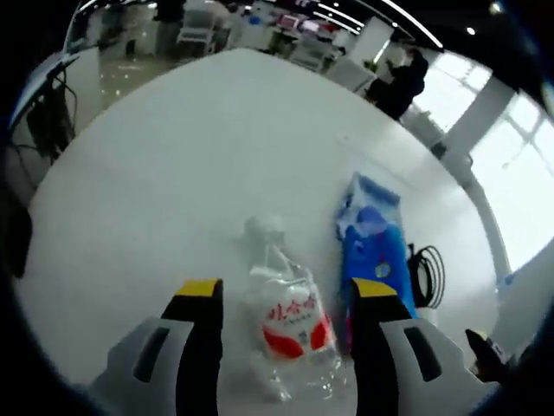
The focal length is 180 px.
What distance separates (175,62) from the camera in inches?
73.27

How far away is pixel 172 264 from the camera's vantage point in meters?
0.131

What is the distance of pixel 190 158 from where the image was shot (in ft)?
0.646

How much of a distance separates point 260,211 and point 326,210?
0.288ft

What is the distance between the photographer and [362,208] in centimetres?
24.5

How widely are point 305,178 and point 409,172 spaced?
0.392 meters

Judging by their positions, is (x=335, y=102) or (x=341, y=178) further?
(x=335, y=102)

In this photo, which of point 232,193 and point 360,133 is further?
point 360,133

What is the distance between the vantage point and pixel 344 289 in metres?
0.156

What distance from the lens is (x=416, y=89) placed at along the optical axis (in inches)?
56.34

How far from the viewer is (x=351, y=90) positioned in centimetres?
129.2

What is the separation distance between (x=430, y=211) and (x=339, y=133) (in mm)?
323

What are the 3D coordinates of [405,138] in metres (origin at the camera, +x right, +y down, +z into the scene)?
(0.558, -0.298, 0.676)

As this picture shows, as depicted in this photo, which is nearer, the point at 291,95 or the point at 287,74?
the point at 291,95

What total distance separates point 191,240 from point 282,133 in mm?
222

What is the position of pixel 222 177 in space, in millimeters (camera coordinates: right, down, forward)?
(-70, -29, 201)

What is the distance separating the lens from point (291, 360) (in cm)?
8.2

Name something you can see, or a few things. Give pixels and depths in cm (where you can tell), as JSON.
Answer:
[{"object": "clear plastic water bottle", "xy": [284, 312]}, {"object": "blue plastic pack", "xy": [374, 251], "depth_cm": 17.5}]
